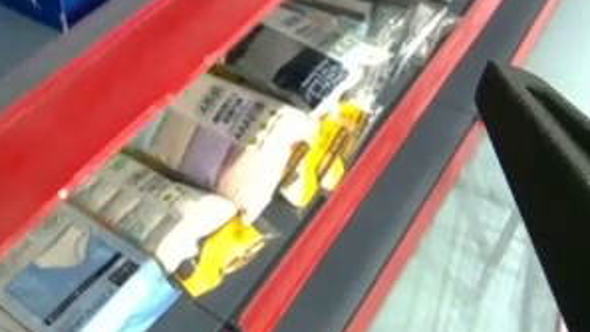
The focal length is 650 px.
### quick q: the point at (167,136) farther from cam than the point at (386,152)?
No

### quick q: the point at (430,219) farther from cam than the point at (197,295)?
Yes

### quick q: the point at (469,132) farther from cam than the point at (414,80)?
Yes

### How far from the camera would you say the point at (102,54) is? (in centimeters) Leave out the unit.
23.6

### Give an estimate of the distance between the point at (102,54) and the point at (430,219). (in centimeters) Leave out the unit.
106.7

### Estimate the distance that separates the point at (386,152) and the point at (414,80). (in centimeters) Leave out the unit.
11.1

